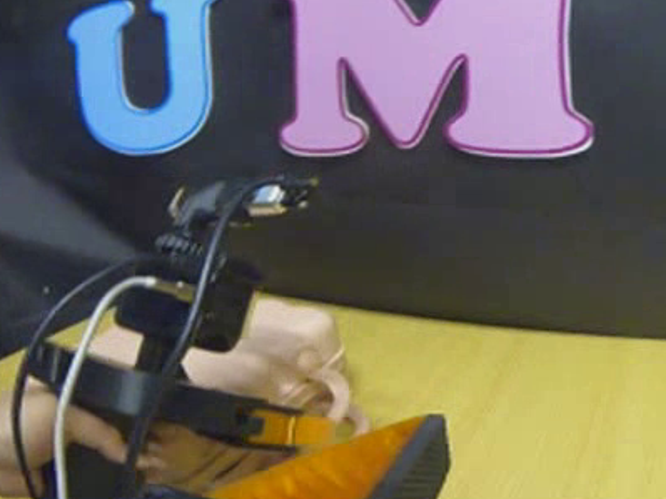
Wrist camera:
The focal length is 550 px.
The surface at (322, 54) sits 588 mm from the camera.
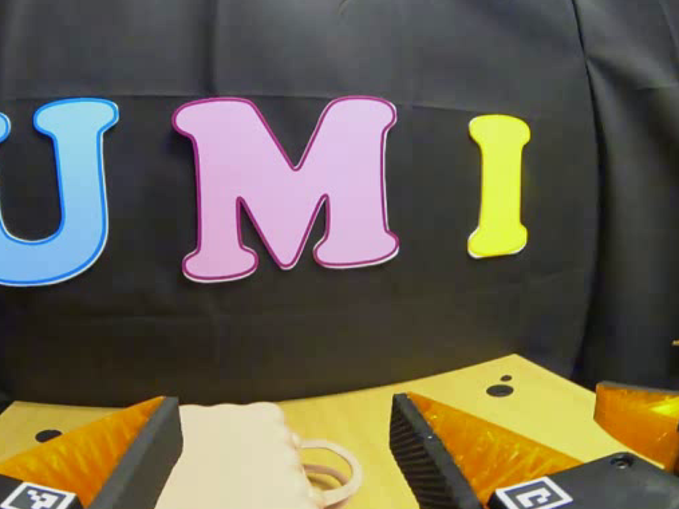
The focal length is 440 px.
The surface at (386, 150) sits 689 mm from the camera.
